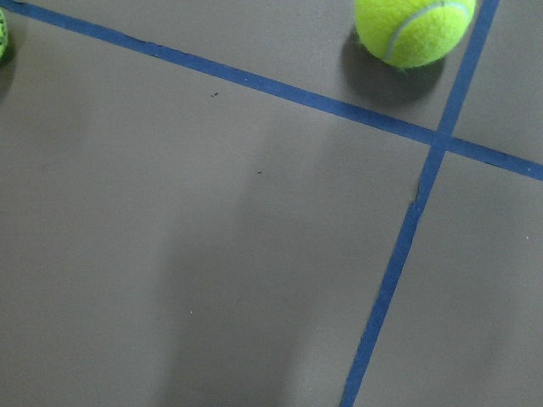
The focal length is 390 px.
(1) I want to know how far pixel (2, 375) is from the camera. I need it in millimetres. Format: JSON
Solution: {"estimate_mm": 299}
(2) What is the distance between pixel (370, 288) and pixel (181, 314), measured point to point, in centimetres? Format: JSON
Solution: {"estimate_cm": 13.4}
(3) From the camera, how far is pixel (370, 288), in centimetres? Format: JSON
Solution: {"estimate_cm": 26.7}
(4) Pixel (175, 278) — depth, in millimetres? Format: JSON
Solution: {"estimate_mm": 284}
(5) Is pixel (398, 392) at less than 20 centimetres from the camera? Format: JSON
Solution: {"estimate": false}
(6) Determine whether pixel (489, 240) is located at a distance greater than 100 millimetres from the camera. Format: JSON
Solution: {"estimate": true}
